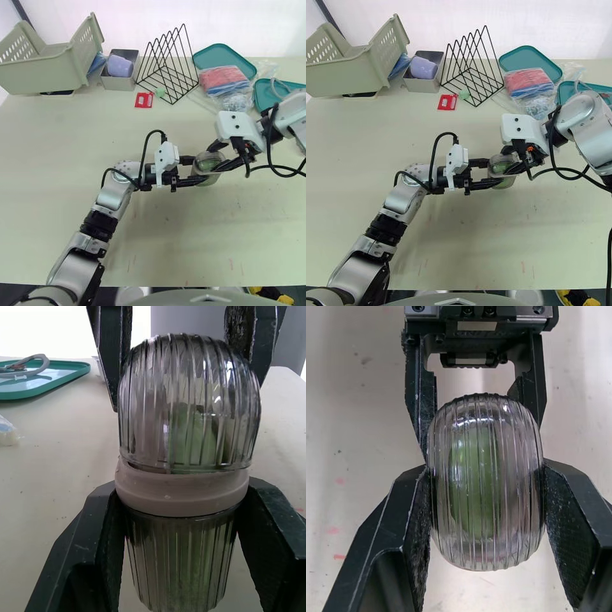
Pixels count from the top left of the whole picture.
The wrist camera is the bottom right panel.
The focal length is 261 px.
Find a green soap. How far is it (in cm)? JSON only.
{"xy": [471, 481], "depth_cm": 8.6}
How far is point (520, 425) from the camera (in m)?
0.094
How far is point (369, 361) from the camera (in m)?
0.206
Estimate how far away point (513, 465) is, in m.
0.088
